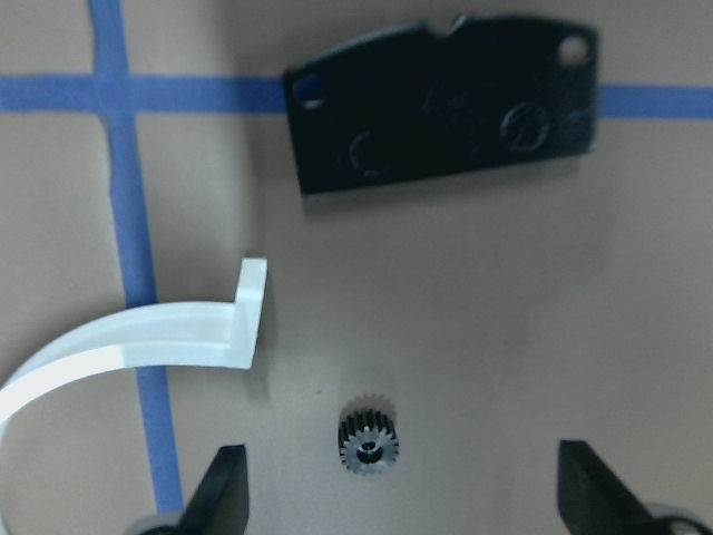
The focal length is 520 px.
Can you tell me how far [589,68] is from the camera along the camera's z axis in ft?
0.48

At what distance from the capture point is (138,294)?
16.5cm

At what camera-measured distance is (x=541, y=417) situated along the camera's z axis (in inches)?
7.83

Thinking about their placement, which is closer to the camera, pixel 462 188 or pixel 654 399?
pixel 462 188

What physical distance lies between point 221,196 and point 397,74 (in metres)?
0.06

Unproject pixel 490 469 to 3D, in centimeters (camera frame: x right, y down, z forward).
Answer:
(5.2, 7.9, 20.5)

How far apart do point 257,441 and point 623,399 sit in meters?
0.14

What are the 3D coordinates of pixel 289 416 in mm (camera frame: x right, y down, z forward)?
(-25, 53, 186)

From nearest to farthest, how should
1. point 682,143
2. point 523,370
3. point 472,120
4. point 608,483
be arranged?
1. point 608,483
2. point 472,120
3. point 682,143
4. point 523,370

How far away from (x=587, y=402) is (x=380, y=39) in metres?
0.15

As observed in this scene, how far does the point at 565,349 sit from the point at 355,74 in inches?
4.84

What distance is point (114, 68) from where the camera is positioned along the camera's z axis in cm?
14.2

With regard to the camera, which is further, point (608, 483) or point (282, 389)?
point (282, 389)

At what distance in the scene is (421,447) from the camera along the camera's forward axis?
197 mm

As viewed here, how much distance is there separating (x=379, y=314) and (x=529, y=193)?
0.209 ft

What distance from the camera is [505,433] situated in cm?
19.9

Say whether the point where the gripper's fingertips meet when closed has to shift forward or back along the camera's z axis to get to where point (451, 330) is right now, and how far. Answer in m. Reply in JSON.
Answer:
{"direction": "forward", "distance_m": 0.022}

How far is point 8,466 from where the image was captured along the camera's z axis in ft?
0.59

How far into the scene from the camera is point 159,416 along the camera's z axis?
18.0 centimetres

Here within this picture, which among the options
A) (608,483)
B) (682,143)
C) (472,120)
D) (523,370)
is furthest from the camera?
(523,370)

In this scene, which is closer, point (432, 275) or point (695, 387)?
point (432, 275)

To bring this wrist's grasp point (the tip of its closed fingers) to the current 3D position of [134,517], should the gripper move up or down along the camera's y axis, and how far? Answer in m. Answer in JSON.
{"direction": "down", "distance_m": 0.036}

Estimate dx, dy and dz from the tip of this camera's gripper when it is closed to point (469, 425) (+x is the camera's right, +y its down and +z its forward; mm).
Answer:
(29, 2, 36)

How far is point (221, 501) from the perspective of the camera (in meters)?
0.12

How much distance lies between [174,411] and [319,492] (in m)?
0.06

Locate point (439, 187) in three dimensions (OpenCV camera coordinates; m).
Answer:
(0.025, -0.026, 0.164)

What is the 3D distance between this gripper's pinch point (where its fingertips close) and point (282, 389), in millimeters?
48
